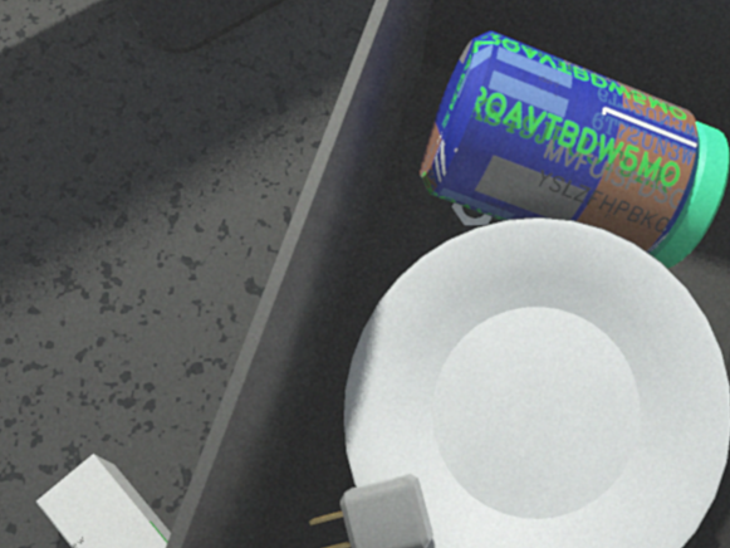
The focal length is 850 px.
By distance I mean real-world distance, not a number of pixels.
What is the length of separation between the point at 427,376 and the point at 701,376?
0.395ft

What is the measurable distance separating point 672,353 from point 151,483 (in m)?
0.314

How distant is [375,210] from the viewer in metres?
0.569

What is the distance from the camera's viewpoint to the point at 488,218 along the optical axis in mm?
554

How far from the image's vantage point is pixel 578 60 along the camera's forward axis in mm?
550

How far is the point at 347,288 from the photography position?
550mm

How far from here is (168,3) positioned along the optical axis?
2.003 feet

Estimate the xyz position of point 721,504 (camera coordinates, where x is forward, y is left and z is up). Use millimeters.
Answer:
(481, -205, -132)

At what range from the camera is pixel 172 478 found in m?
0.510

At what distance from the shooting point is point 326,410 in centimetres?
52.3

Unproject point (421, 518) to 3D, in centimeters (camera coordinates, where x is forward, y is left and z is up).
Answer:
(34.2, -2.3, -9.8)

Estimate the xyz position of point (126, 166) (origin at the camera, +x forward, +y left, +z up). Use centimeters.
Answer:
(57.8, 15.9, 7.2)

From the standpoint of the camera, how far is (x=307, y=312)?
41.6 cm

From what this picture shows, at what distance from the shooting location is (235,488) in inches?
14.36
